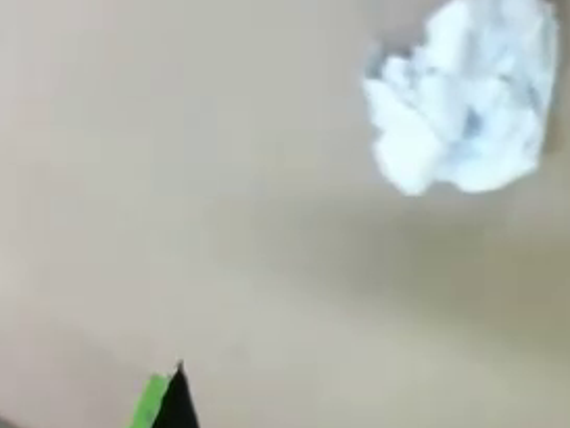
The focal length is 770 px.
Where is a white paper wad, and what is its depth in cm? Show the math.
Location: (468, 88)
Endpoints: (362, 84), (558, 78)
Size in pixels = √((558 - 362)² + (84 - 78)²) = 196 px
True size ≈ 5.4 cm
Distance from the camera = focal length · true size / size in pixels = 770 · 5.4 / 196 = 21.2 cm
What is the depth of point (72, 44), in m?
0.251
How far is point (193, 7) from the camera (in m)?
0.237
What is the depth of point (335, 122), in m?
0.232
